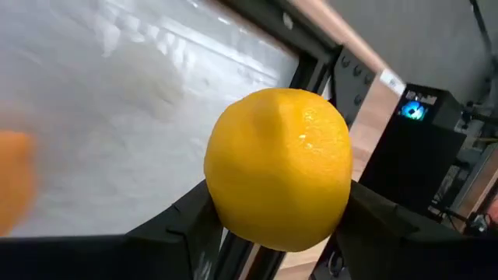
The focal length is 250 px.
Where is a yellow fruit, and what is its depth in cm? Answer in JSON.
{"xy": [278, 160], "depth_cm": 6.9}
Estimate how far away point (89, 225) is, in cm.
15.4
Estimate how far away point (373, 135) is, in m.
0.311
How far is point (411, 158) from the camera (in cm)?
116.2
